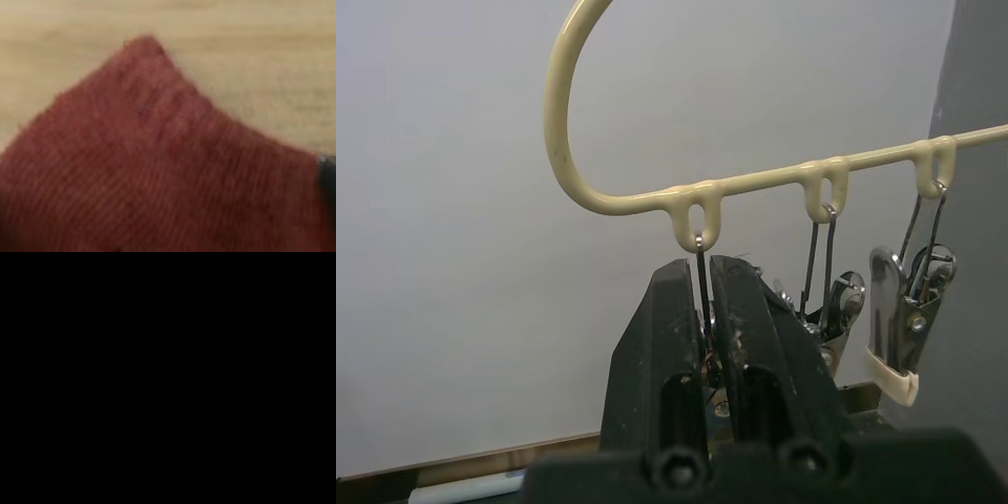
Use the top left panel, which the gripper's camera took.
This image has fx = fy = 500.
Distance (the spot at (145, 136), the spot at (15, 164)) (cm) = 3
larger camera distance the spot at (120, 47) or the spot at (56, 175) = spot at (120, 47)
depth reading for the spot at (145, 136) (cm) = 10
Euclidean the spot at (82, 134)–the spot at (78, 235) (cm) = 2
the spot at (82, 134) depth (cm) = 10
camera range to the spot at (78, 235) (cm) = 9
